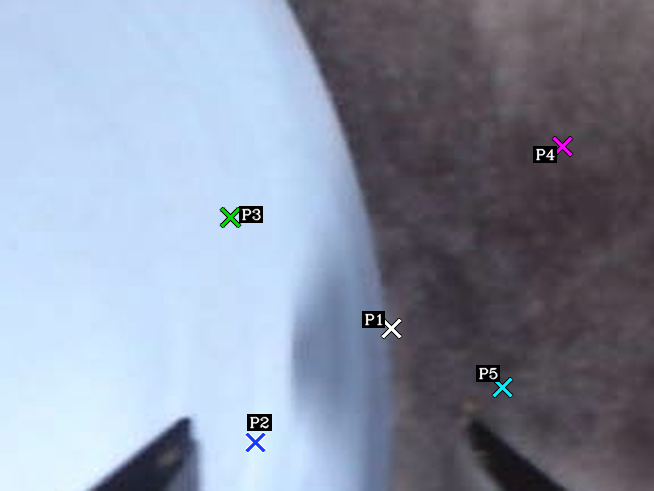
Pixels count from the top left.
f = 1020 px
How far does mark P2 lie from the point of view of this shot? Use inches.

5.8 in

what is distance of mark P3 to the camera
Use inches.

5.8 in

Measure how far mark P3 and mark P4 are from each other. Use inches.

1.9 in

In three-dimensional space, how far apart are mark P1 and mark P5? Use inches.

0.7 in

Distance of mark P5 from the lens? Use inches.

5.5 in

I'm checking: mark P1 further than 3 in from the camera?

Yep

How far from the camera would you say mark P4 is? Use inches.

5.2 in

